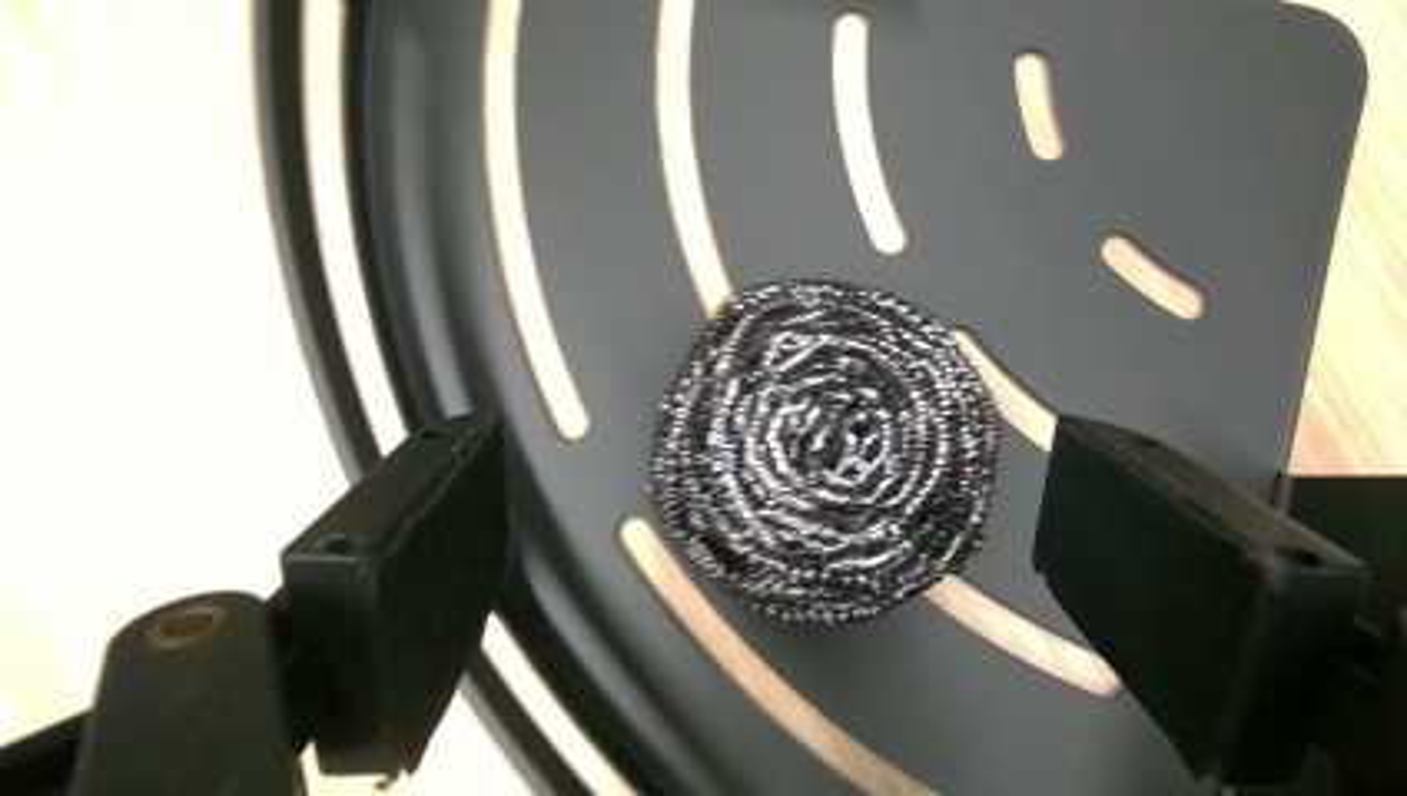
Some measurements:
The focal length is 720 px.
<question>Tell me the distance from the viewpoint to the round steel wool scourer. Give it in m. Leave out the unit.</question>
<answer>0.122</answer>
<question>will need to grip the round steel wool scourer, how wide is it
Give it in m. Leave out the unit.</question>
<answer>0.056</answer>
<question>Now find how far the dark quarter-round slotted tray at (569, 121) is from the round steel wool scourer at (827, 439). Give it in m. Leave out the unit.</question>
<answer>0.096</answer>
